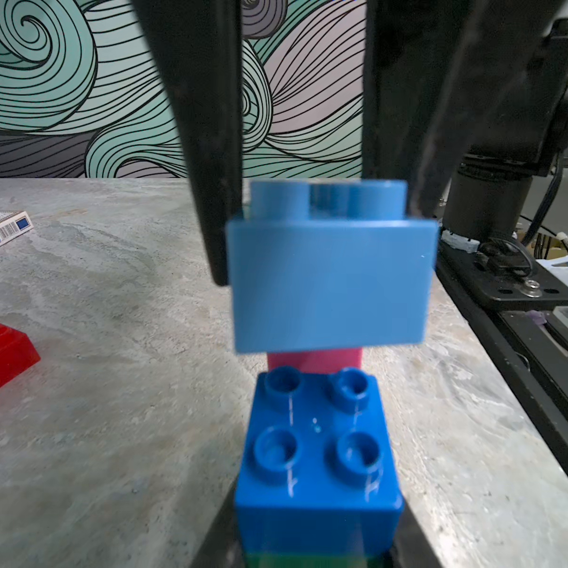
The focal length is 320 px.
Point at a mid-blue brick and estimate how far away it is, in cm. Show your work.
Location: (323, 476)
Endpoints: (243, 459), (394, 463)
Apparent size = sqrt((394 - 243)**2 + (463 - 459)**2) = 151 px
True size ~ 2.9 cm
Distance = focal length * true size / apparent size = 320 * 2.9 / 151 = 6.1 cm
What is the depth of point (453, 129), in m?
0.061
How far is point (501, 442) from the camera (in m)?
0.143
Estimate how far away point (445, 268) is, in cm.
26.5
